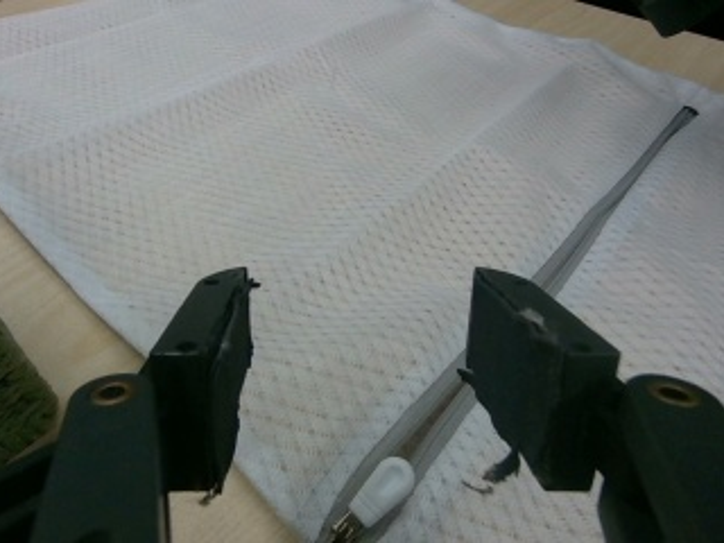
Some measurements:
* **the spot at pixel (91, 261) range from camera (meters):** 0.199
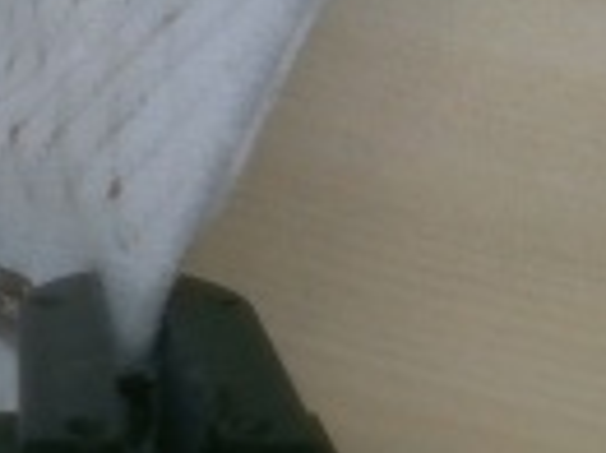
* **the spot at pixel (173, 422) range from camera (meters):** 0.090
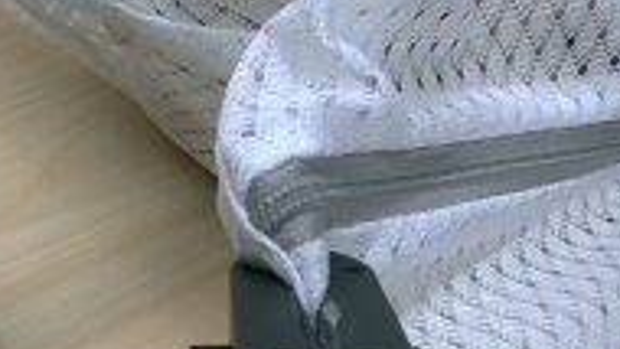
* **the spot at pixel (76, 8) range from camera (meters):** 0.179
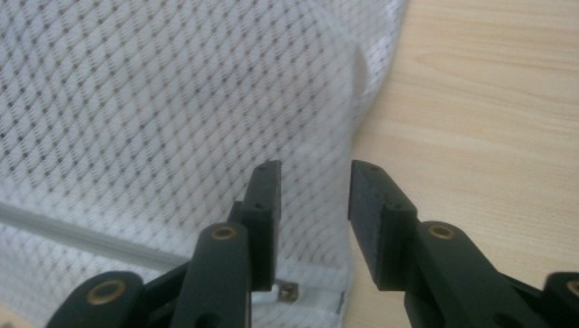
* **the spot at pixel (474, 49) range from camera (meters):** 0.200
